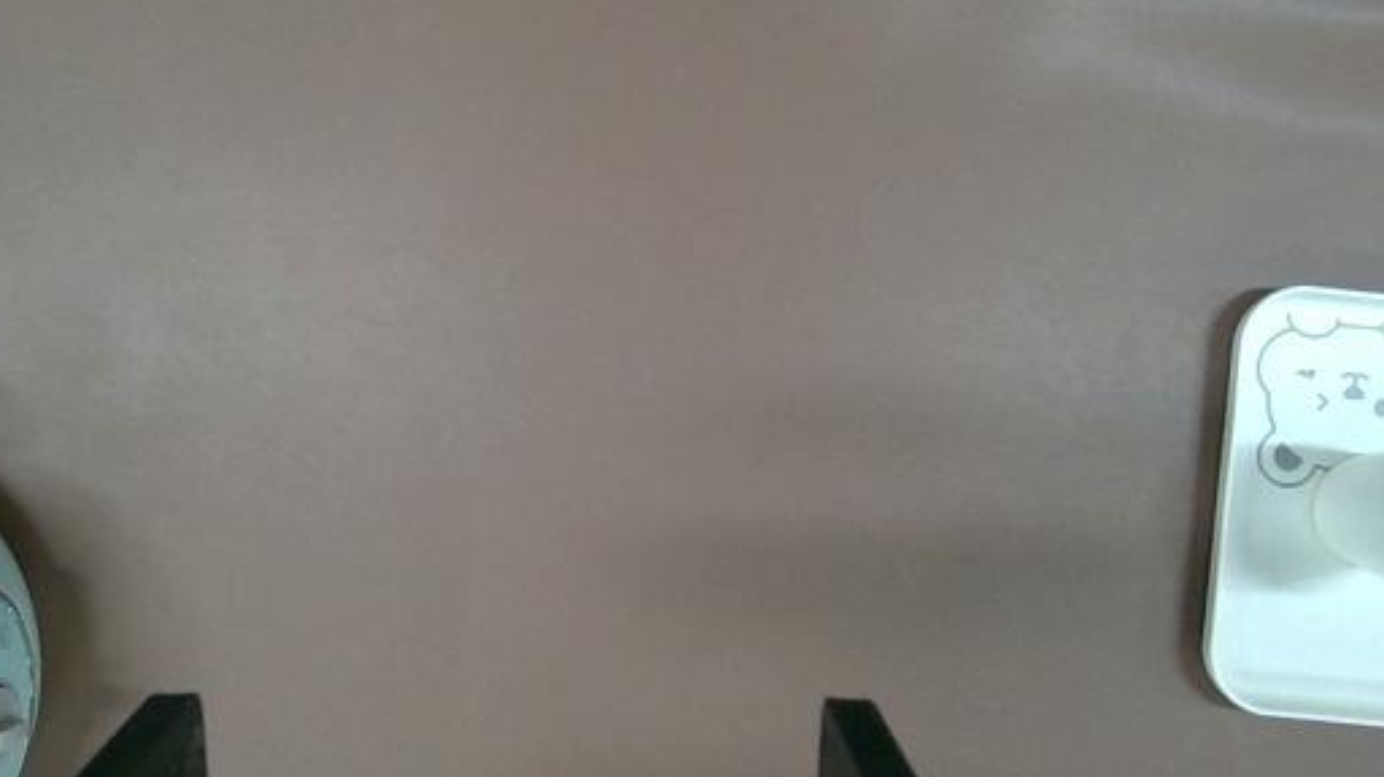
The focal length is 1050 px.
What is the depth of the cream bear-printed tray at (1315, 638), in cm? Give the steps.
Actual span ≈ 22.2 cm
Edges: (1319, 290), (1319, 718)
Apparent span = 718 − 290 = 428 px
Distance from the camera = focal length × actual span ÷ apparent span = 1050 × 22.2 ÷ 428 = 54.5 cm
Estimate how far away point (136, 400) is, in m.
0.55
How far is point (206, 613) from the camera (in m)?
0.55
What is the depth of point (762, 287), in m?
0.55
